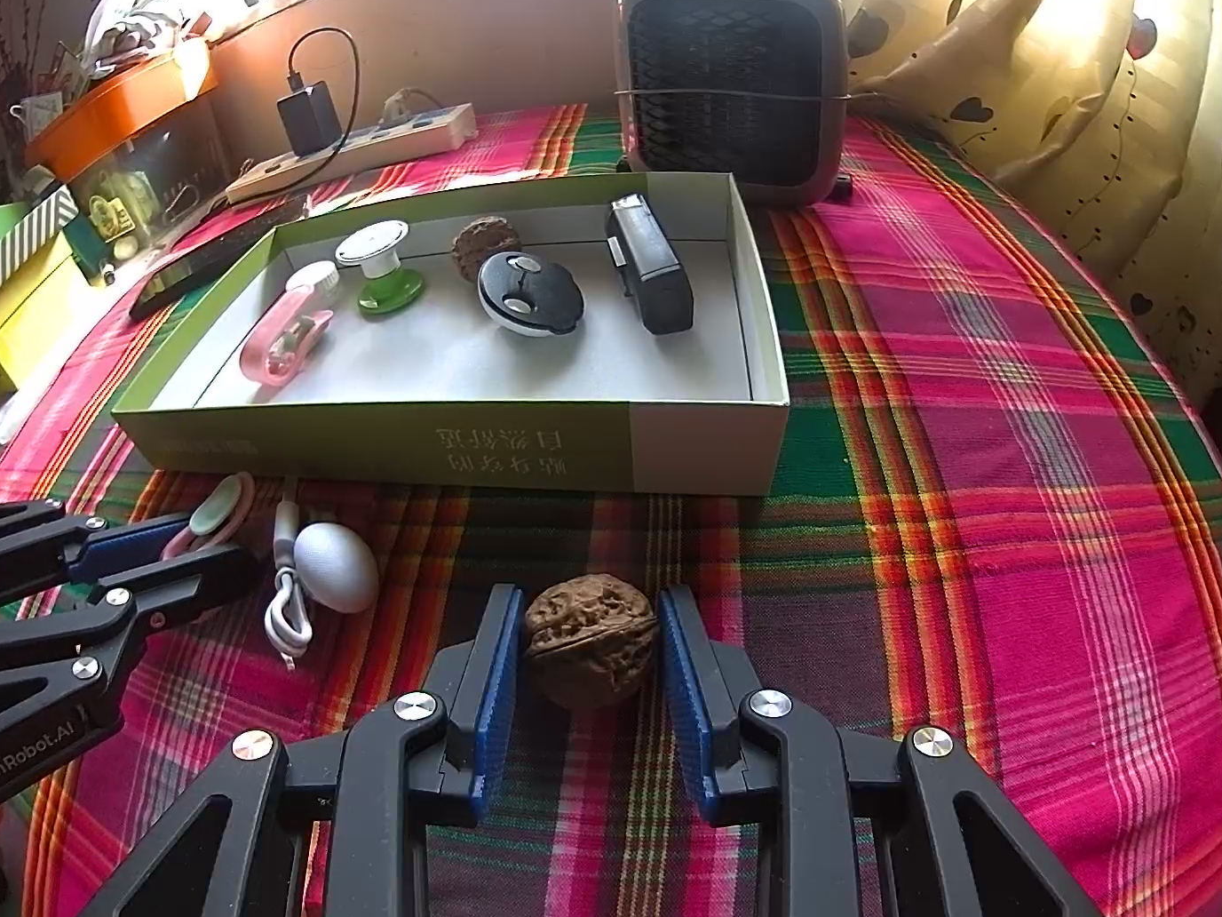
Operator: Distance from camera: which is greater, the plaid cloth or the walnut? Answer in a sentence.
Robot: Of the plaid cloth and the walnut, the more distant from the viewpoint is the plaid cloth.
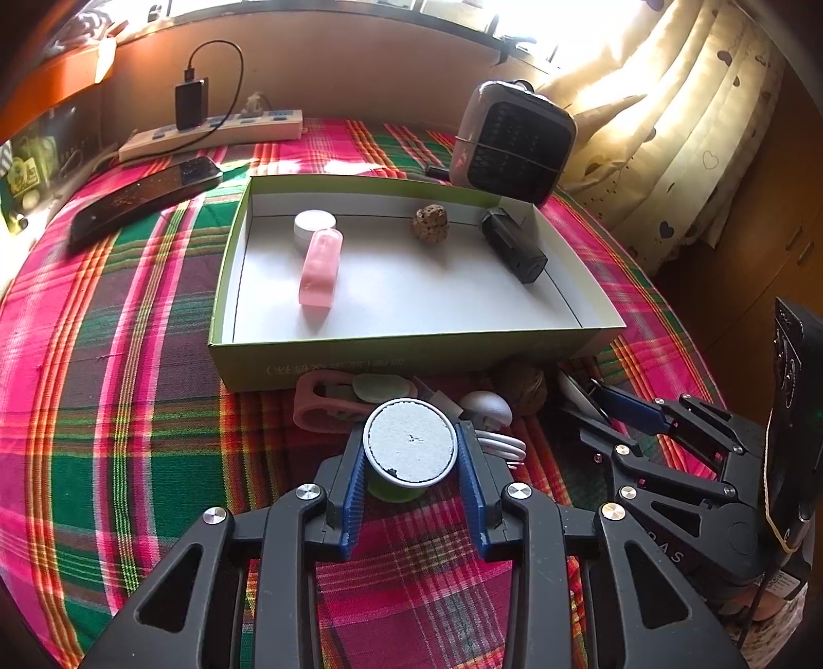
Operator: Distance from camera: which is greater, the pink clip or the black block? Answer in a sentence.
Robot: Of the pink clip and the black block, the more distant from the viewpoint is the black block.
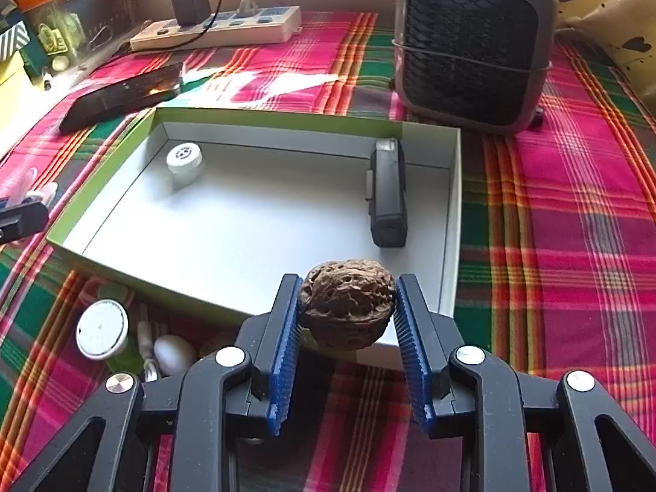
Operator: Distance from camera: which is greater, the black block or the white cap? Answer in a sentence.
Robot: Of the black block and the white cap, the more distant from the viewpoint is the white cap.
